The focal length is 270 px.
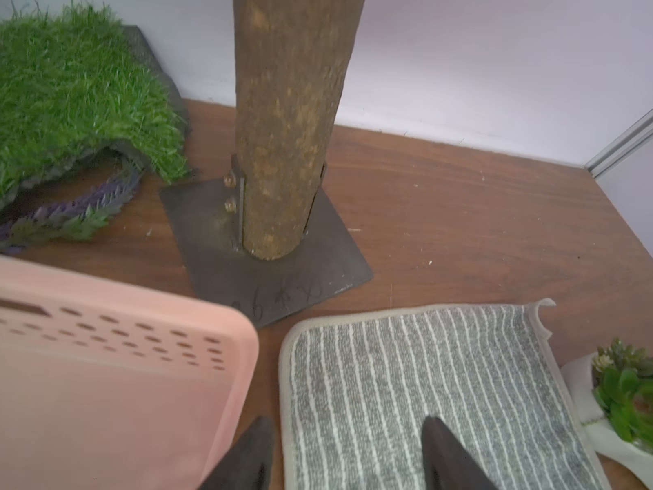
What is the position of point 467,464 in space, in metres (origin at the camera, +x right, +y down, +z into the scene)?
(0.036, 0.052, 0.065)

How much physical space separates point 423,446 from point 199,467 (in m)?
0.146

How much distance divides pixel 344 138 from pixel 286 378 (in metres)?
0.307

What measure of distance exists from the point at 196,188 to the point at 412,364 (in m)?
0.251

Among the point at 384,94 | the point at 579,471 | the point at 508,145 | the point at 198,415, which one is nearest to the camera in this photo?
the point at 198,415

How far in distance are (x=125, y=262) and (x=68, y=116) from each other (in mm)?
111

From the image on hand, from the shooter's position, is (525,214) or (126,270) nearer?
(126,270)

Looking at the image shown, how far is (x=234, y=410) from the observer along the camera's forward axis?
0.466 ft

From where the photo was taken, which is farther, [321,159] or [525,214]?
[525,214]

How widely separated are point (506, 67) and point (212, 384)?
0.493 meters

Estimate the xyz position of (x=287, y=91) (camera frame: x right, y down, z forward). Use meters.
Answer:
(-0.018, -0.068, 0.135)

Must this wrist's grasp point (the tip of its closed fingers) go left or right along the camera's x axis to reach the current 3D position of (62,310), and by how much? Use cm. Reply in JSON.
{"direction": "left", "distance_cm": 12.9}

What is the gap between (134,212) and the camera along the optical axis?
0.803 ft

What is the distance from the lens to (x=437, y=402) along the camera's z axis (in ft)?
0.735

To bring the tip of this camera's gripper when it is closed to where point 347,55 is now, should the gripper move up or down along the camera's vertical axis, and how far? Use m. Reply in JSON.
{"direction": "up", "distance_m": 0.139}

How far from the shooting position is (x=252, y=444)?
0.075 metres

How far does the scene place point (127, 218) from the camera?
0.787 feet

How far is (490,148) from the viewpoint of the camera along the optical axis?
487mm

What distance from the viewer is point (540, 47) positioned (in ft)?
1.172

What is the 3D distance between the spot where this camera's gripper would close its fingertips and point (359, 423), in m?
0.132

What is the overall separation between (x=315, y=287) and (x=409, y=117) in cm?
30.5

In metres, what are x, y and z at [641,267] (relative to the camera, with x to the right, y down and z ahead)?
(0.509, 0.033, 0.406)

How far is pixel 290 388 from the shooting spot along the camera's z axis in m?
0.200

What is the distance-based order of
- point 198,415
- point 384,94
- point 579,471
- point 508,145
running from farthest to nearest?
point 508,145, point 384,94, point 579,471, point 198,415

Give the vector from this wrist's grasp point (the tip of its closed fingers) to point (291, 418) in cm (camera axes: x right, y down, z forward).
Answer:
(-3.1, 6.0, 9.8)

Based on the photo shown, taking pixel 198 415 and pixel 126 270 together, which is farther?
pixel 126 270

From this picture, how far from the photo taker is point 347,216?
0.316 m
